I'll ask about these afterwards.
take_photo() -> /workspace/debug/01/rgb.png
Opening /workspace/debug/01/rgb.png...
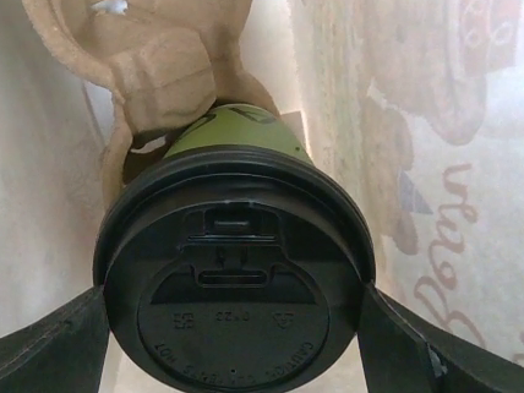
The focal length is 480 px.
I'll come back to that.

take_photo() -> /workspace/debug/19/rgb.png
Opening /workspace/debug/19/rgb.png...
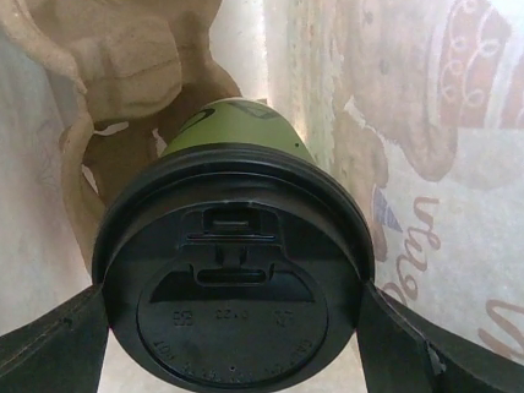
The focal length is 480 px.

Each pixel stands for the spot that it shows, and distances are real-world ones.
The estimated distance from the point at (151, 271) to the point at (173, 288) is 0.3 in.
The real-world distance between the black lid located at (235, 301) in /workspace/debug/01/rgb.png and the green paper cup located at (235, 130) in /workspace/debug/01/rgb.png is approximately 2.4 in.
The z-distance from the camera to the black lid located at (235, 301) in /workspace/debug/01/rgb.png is 5.4 in.
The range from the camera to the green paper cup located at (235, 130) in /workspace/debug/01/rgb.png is 6.5 in.
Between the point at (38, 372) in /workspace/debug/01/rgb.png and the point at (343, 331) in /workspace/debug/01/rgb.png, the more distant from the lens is the point at (343, 331) in /workspace/debug/01/rgb.png.
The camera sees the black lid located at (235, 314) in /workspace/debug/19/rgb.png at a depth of 5.4 in.
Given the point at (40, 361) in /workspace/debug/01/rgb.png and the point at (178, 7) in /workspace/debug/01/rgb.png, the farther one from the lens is the point at (178, 7) in /workspace/debug/01/rgb.png.
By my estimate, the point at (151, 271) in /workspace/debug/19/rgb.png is 5.0 in from the camera.
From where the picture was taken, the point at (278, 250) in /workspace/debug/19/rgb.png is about 5.1 in away.
